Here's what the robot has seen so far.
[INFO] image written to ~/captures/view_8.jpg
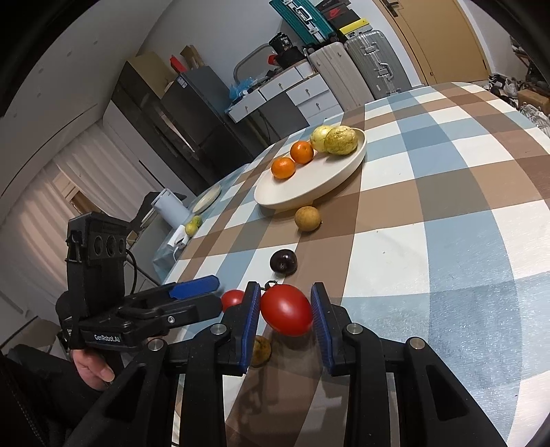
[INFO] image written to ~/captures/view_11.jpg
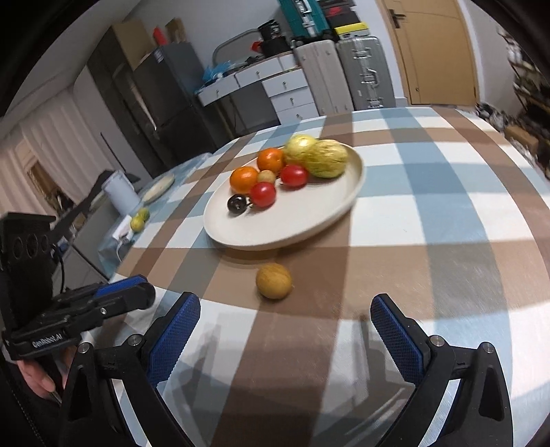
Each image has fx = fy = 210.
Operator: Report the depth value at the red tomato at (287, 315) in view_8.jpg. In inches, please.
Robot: around 4.4 in
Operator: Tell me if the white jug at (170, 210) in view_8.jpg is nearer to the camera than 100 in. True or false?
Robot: true
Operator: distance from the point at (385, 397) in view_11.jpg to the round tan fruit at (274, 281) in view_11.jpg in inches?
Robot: around 4.5 in
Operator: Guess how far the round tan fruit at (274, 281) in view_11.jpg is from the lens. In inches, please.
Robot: around 6.1 in
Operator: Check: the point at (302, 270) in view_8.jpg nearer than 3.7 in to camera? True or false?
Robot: false
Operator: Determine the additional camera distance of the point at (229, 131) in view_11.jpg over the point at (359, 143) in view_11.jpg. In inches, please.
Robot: around 77.5 in
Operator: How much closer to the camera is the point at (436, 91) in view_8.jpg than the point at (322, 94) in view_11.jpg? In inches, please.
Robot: 49.1 in
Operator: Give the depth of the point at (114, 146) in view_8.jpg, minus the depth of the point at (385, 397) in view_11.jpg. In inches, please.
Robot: 100.9 in
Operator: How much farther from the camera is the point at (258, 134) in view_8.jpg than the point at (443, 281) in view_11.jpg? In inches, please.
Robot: 90.2 in
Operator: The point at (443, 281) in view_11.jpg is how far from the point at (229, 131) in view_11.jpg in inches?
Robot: around 104.0 in
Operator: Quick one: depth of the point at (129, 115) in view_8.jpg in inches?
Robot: around 87.3 in
